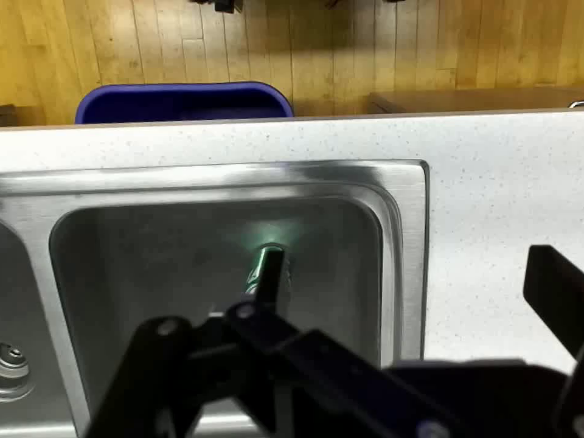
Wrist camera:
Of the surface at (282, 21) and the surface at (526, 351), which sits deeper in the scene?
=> the surface at (282, 21)
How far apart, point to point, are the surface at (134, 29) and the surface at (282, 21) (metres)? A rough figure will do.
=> 0.39 m
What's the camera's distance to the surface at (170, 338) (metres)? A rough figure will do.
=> 0.11 m
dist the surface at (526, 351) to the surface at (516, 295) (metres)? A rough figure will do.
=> 0.08 m
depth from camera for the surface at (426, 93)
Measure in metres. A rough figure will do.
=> 1.20 m
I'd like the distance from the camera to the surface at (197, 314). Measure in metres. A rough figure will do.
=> 0.65 m
